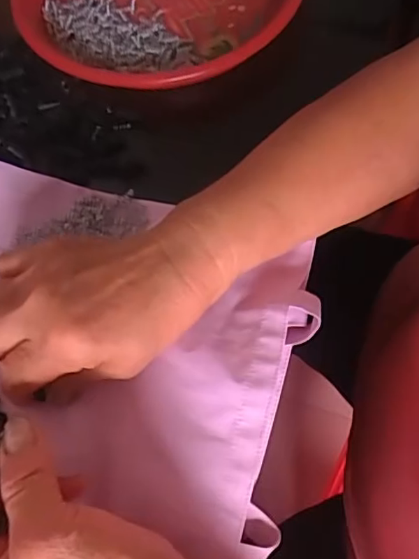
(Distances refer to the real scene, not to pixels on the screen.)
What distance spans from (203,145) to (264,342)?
0.610ft

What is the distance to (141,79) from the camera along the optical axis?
1.338 feet

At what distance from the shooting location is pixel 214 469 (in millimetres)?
294

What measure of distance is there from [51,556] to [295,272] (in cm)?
20.1

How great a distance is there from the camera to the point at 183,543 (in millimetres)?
286

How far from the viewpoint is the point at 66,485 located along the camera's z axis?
0.294m

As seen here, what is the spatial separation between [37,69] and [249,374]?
28.9cm

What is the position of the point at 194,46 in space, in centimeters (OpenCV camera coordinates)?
(-1.0, -18.9, 44.2)

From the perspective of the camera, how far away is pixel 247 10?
44.9 cm

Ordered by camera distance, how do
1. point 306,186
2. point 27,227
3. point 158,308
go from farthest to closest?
1. point 27,227
2. point 306,186
3. point 158,308

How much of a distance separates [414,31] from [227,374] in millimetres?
1178

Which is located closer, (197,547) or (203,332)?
(197,547)

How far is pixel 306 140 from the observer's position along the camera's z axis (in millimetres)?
318

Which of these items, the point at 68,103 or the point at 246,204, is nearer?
the point at 246,204

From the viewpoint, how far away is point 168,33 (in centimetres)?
44.7

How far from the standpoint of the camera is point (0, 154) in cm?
39.4

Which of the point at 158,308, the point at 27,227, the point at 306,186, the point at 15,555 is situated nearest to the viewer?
the point at 15,555

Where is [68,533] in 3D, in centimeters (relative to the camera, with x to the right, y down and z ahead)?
(-5.5, 10.2, 22.6)

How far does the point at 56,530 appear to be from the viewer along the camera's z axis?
8.89 inches

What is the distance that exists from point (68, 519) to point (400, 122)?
27.6 centimetres

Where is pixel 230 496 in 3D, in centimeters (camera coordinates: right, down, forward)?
(1.3, 11.6, 29.0)

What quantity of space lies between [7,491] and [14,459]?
0.015 meters
